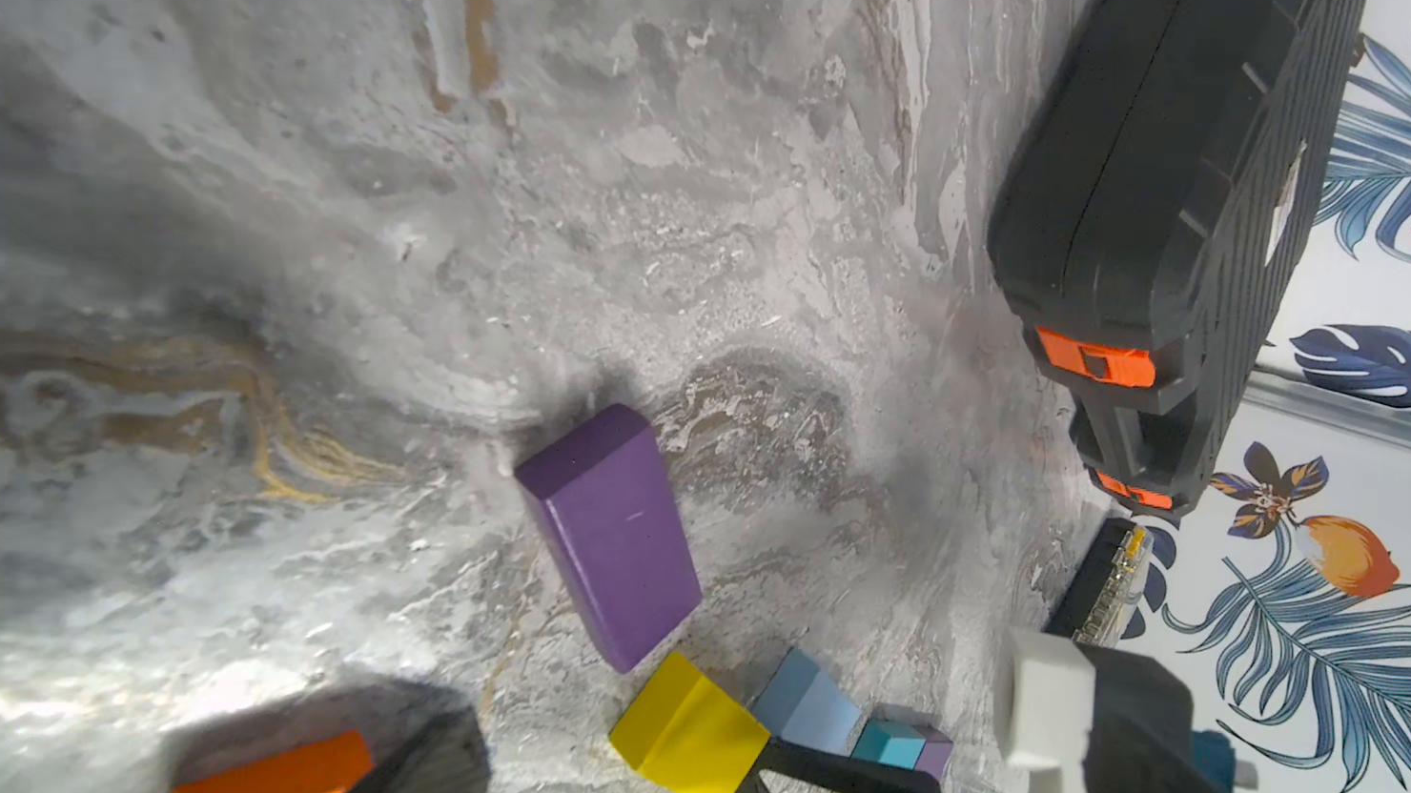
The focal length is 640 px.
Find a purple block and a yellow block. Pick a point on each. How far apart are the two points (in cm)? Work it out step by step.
Purple block: at (598, 485), depth ≈ 14.1 cm
Yellow block: at (686, 736), depth ≈ 19.4 cm
Gap in the image plane ≈ 8.0 cm
Depth gap = 19.4 − 14.1 = 5.3 cm
Total distance = √(gap in the image plane² + depth gap²) = √(8.0² + 5.3²) = 9.6 cm
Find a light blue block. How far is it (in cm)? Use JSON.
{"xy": [801, 708], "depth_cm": 25.2}
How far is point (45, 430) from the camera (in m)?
0.087
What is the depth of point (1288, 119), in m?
0.285
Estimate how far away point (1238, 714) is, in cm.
69.6
